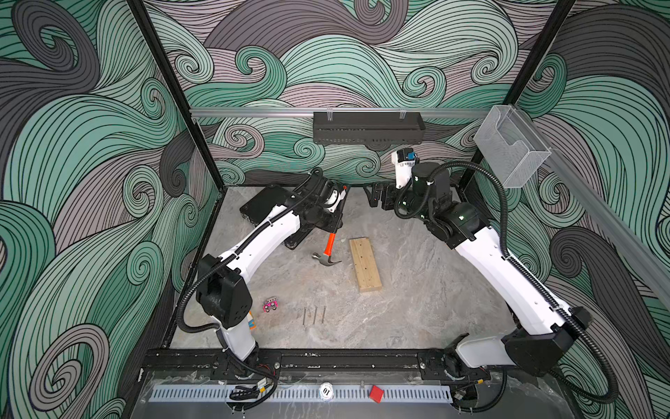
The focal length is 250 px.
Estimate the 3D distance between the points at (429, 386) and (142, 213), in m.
0.98
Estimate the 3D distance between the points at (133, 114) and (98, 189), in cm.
24.8
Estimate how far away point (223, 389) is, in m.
0.71
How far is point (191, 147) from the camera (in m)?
1.03
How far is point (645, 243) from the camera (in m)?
0.55
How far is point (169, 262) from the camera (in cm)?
89.0
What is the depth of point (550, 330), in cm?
39.0
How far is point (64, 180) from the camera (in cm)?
54.1
